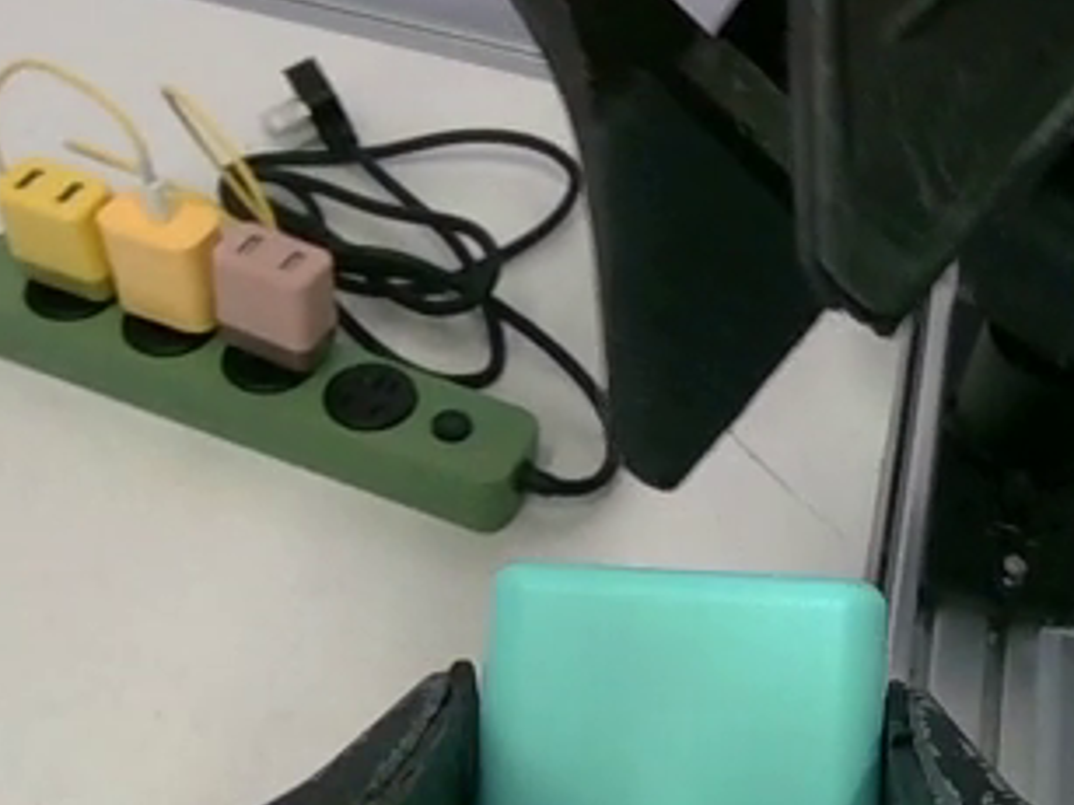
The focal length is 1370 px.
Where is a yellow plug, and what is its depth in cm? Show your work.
Pixel: (54, 201)
Endpoints: (50, 283), (55, 161)
Size in the image = √((55 − 50)² + (283 − 161)²) = 122 px
True size ≈ 4.8 cm
Distance = focal length × true size / size in the image = 1370 × 4.8 / 122 = 53.9 cm
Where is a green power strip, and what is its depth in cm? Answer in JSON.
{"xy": [386, 428], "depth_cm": 53.6}
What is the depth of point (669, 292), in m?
0.241
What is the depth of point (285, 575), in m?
0.521
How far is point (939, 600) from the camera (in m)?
0.555
